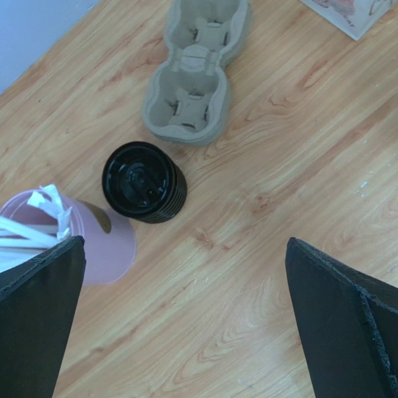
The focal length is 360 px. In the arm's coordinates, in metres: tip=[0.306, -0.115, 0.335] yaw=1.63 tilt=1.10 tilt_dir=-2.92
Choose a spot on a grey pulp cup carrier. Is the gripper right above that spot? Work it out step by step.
Grey pulp cup carrier: at (197, 70)
Spot straight below the gripper: (260, 267)
Offset right in the picture ≈ -0.064 m
Offset up in the picture ≈ 0.240 m
Picture right, in the arm's axes = (cos(yaw), sin(yaw)) = (cos(1.63), sin(1.63)) = (-0.059, 0.998)
Picture up, in the arm's axes = (-sin(yaw), cos(yaw)) = (-0.998, -0.059)
Move = offset right × picture right + offset up × picture up = -0.064 × (-0.059, 0.998) + 0.240 × (-0.998, -0.059) = (-0.236, -0.078) m
Goal = tip + move = (0.306, -0.115) + (-0.236, -0.078) = (0.070, -0.193) m
Length of the move = √((-0.236)² + (-0.078)²) = 0.249 m
Lined up (within 0.02 m)? 0.249 ≥ 0.02, so no
